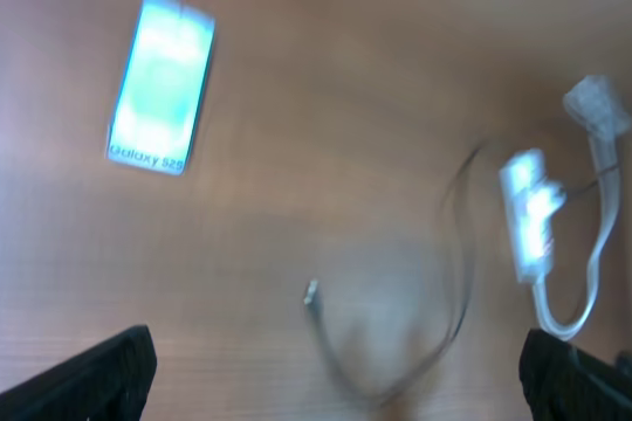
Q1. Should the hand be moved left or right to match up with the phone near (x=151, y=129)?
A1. Left

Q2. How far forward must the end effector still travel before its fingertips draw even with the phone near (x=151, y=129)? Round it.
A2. 0.30 m

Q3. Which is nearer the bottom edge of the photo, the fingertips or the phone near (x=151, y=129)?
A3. The fingertips

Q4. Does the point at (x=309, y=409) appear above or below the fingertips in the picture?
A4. Below

